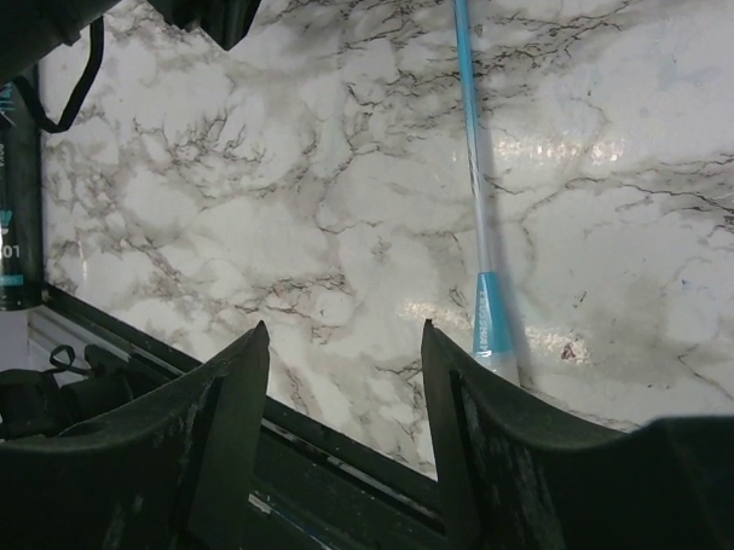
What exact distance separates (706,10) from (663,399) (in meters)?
0.176

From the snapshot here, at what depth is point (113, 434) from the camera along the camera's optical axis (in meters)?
0.072

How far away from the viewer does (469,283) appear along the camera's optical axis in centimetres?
28.1

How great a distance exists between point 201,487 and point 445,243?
22.2 cm

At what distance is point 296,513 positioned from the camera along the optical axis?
0.390 m

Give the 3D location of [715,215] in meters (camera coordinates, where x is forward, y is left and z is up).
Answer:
(0.209, -0.154, 0.026)

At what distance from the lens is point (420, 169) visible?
0.293 meters

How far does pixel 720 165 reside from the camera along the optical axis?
0.677ft

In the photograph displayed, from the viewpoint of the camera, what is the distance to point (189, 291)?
44.8 centimetres

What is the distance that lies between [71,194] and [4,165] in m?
0.098

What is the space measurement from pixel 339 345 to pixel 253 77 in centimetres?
21.8

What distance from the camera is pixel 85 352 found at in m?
0.582

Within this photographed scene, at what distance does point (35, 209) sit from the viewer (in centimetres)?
61.8

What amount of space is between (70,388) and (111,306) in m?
0.103

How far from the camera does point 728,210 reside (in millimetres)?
206

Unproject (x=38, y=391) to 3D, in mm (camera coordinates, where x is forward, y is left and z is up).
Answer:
(438, 309, -109)

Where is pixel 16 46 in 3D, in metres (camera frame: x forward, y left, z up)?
(0.193, 0.144, 0.094)

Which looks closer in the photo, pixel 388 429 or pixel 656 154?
pixel 656 154

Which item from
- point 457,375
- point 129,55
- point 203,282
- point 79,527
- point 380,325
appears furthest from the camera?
point 129,55

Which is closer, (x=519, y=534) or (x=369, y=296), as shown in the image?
(x=519, y=534)

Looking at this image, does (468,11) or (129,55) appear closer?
(468,11)

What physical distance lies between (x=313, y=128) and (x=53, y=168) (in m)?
0.447

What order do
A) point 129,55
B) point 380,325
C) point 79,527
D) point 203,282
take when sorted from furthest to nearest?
1. point 129,55
2. point 203,282
3. point 380,325
4. point 79,527
